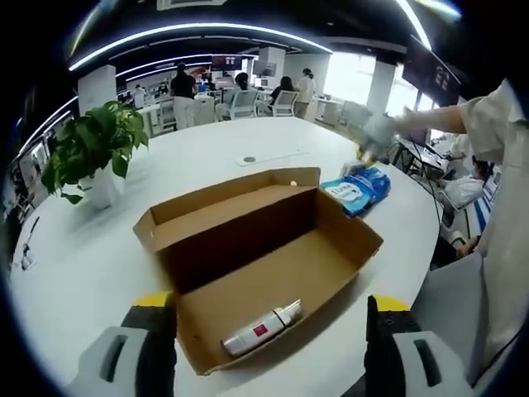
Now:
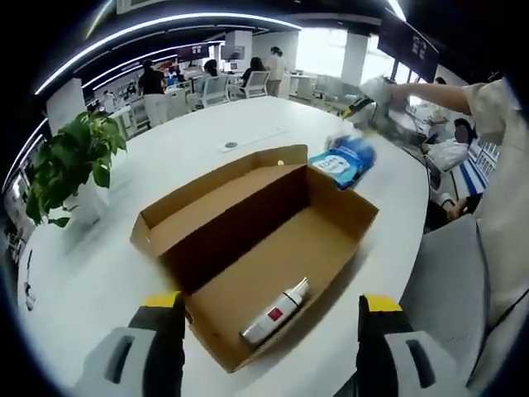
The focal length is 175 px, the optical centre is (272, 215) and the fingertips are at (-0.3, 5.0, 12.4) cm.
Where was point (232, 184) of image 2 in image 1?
[243, 197]
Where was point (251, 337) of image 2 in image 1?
[232, 347]
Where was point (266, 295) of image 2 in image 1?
[257, 308]
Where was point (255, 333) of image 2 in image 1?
[237, 345]
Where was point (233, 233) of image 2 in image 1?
[235, 244]
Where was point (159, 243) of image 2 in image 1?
[160, 240]
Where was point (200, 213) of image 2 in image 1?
[206, 219]
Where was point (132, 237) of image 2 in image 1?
[136, 228]
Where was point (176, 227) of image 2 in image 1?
[180, 228]
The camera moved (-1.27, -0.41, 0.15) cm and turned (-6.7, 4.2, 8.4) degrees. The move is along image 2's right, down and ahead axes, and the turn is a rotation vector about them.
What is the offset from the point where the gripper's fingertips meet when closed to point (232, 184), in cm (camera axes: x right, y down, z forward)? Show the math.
Match in image 1: (243, 197)
Lens distortion: small
Corrected for the turn = (243, 197) rotated by (6.7, -4.2, -8.4) degrees = (225, 181)
Shift in x = 225 − 232 = -7 px, too small to triangulate
Estimated depth ≈ 34.1 cm
Right of the camera ≈ -8.1 cm
Down from the camera ≈ -6.1 cm
From the fingertips = (right, down, depth) − fingertips = (-8.1, -6.1, 34.1) − (-0.3, 5.0, 12.4) = (-7.8, -11.1, 21.7) cm
Between the fingers? no
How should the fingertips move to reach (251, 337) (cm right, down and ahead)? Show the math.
Match in image 1: (232, 347)
Lens distortion: too large to triangulate
Estimated depth ≈ 17.2 cm
Right of the camera ≈ -2.5 cm
Down from the camera ≈ 14.7 cm
From the fingertips = (right, down, depth) − fingertips = (-2.5, 14.7, 17.2) − (-0.3, 5.0, 12.4) = (-2.2, 9.7, 4.8) cm
Between the fingers? no
